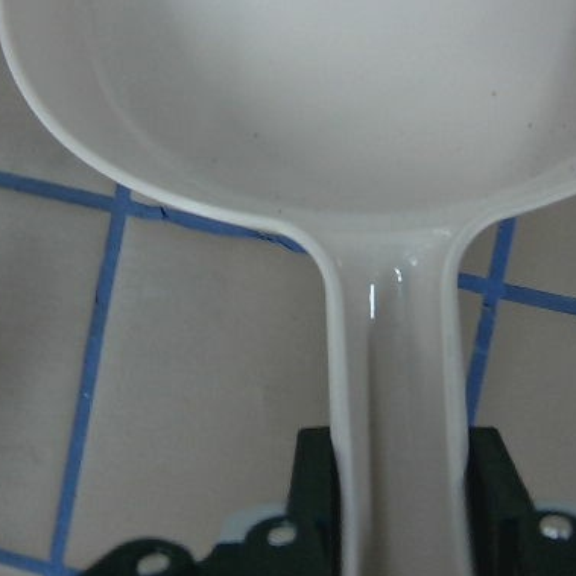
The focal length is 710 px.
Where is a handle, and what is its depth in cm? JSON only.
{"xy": [397, 403], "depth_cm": 15.2}
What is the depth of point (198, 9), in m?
0.24
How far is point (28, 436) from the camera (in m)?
0.45
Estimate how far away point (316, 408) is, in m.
0.43
